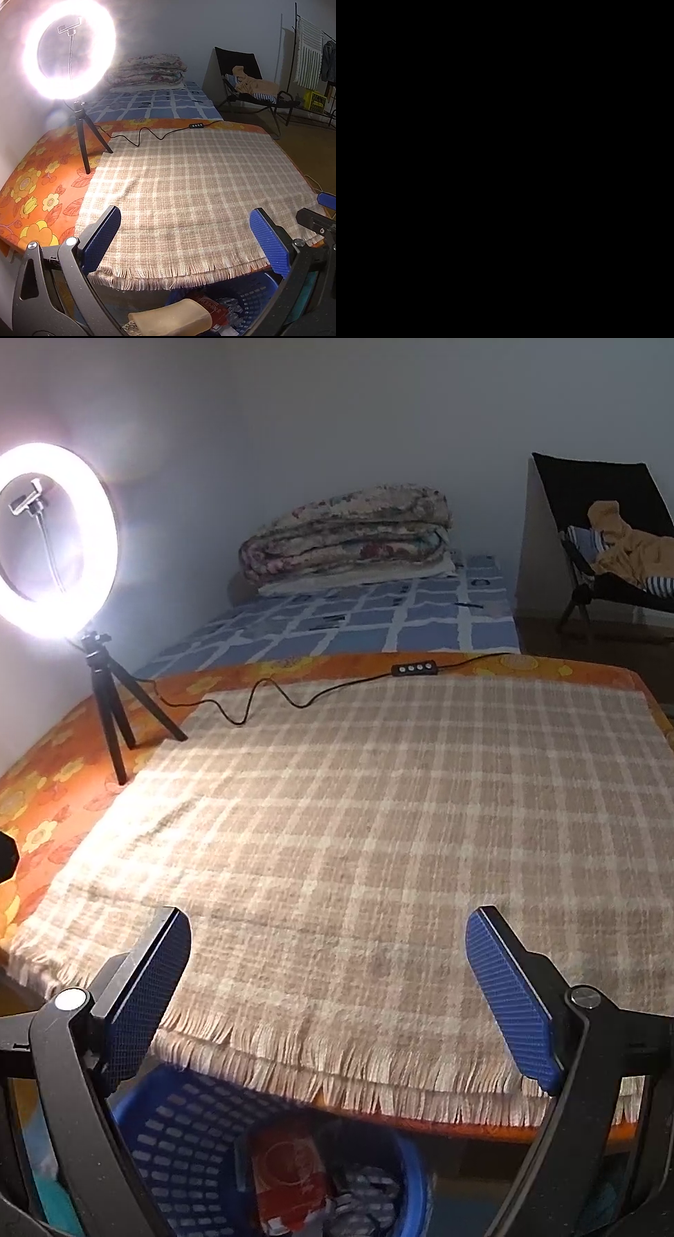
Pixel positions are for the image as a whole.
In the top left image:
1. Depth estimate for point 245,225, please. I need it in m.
The depth is 0.290 meters.
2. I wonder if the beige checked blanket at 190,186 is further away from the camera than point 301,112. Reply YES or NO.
NO
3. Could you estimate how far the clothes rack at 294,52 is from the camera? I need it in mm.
Looks like 982 millimeters.
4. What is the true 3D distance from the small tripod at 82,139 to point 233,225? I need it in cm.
~43.2 centimeters
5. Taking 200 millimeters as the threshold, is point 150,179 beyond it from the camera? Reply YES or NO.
YES
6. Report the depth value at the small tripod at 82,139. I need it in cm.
Close to 39.4 centimeters.
